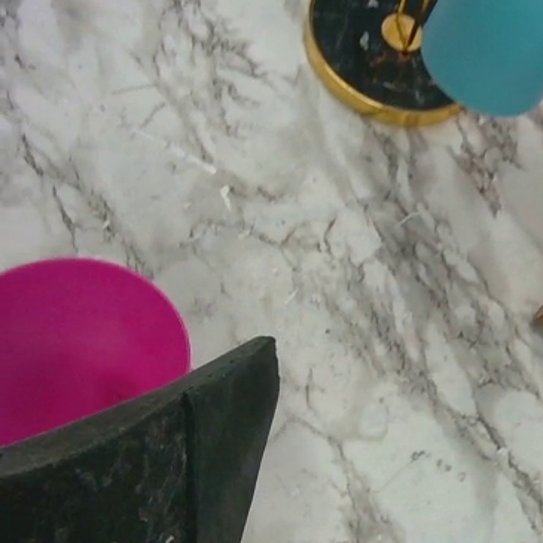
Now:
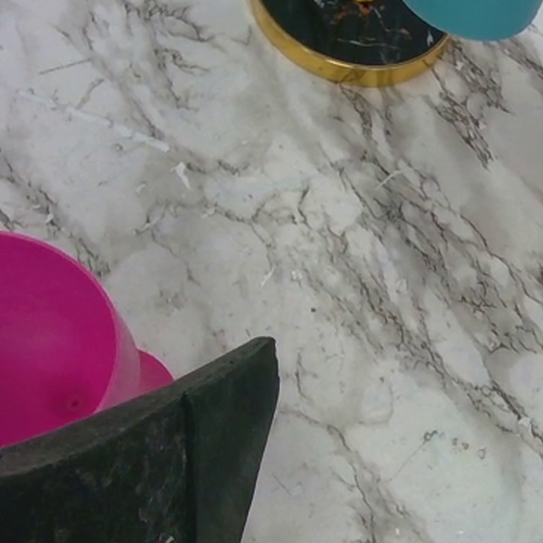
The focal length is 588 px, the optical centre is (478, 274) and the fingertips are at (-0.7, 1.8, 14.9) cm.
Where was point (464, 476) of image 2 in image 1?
[444, 495]
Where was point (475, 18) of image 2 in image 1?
[494, 98]
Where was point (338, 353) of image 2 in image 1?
[345, 372]
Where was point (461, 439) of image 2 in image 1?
[445, 461]
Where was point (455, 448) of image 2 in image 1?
[439, 469]
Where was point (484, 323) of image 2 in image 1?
[477, 359]
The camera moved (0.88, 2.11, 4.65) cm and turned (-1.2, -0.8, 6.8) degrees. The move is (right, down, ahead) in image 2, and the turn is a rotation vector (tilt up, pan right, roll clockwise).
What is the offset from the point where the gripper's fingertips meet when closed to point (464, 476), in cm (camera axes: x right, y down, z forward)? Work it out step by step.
Match in image 1: (444, 495)
Lens distortion: small
Without the rotation = (444, 495) rotated by (1.2, 0.8, -6.8) degrees = (478, 483)
Parallax in x = 478 − 464 = 14 px
Pixels from centre = 478 − 478 = 0 px
Depth = (focal length × move right − pixels from centre × move ahead) ÷ parallax = (588 × 0.88 − 0 × 4.65) ÷ 14 = (517.44 − 0) ÷ 14 = 517.44 ÷ 14 = 37.0 cm
Right of the camera = (x − centre x) × depth ÷ focal length = (464 − 478) × 37.0 ÷ 588 = -0.9 cm
Down from the camera = (y − centre y) × depth ÷ focal length = (476 − 274) × 37.0 ÷ 588 = 12.7 cm
Offset = (right, down, depth) − fingertips = (-0.9, 12.7, 37.0) − (-0.7, 1.8, 14.9) = (-0.2, 10.9, 22.1) cm
Between the fingers? no
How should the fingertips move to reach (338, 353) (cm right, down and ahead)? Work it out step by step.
Match in image 1: (345, 372)
Lens distortion: small
Without the rotation = (345, 372) rotated by (1.2, 0.8, -6.8) degrees = (366, 374)
Parallax in x = 366 − 338 = 28 px
Pixels from centre = 366 − 478 = -112 px
Depth = (focal length × move right − pixels from centre × move ahead) ÷ parallax = (588 × 0.88 − (-112) × 4.65) ÷ 28 = (517.44 − (-520.8)) ÷ 28 = 1038.24 ÷ 28 = 37.1 cm
Right of the camera = (x − centre x) × depth ÷ focal length = (338 − 478) × 37.1 ÷ 588 = -8.8 cm
Down from the camera = (y − centre y) × depth ÷ focal length = (353 − 274) × 37.1 ÷ 588 = 5.0 cm
Offset = (right, down, depth) − fingertips = (-8.8, 5.0, 37.1) − (-0.7, 1.8, 14.9) = (-8.1, 3.2, 22.2) cm
Between the fingers? no
